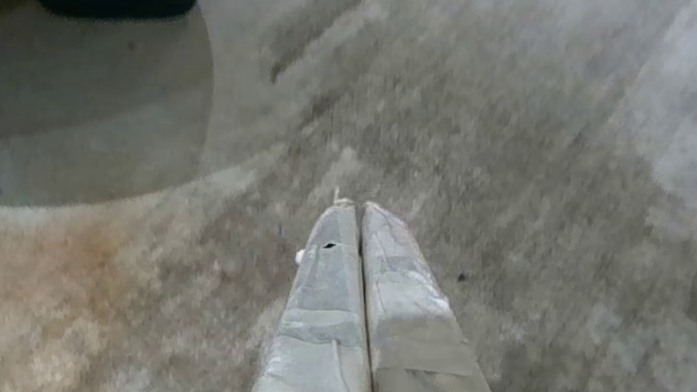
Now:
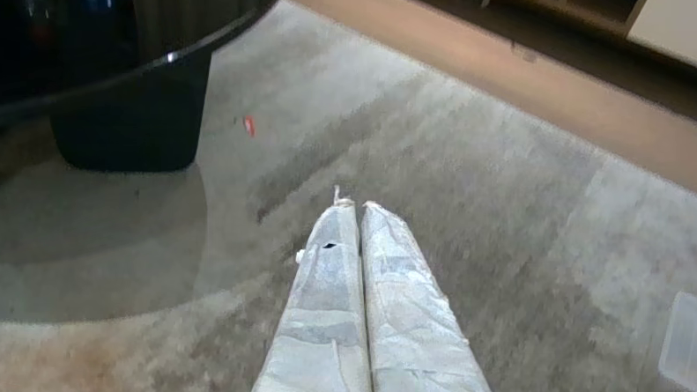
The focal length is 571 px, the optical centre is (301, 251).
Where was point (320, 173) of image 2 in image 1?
[345, 17]
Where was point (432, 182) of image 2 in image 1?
[479, 28]
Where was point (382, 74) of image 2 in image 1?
out of view
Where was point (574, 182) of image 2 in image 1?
[651, 25]
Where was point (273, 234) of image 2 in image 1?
[290, 96]
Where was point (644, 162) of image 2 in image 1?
out of view
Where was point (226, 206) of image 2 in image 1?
[235, 62]
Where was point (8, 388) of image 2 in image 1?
[5, 280]
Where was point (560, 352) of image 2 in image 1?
[611, 238]
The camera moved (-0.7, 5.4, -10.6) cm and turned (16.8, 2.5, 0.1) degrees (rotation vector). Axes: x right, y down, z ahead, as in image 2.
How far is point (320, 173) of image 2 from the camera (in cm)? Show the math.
In image 1: (345, 17)
Lens distortion: small
With the camera's turn undone = (345, 17) rotated by (-16.8, -2.5, -0.1) degrees = (317, 196)
Shift in y = 196 - 173 = 23 px
Pixels from centre = 196 - 251 = -55 px
Depth = (focal length * move down - pixels from centre * move ahead) / shift = (571 * 5.4 - (-55) * (-10.6)) / 23 = (3083.4 - 583) / 23 = 2500.4 / 23 = 108.7 cm
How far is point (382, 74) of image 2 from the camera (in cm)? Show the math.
In image 1: out of view, so can't triangulate
Depth: about 136.3 cm
